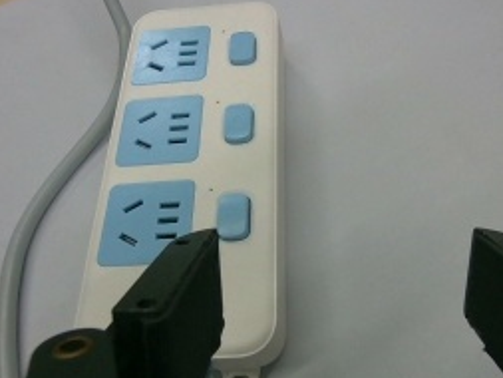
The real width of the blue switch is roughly 0.012 m.
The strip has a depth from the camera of 0.167 m.
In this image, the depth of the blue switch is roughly 0.158 m.
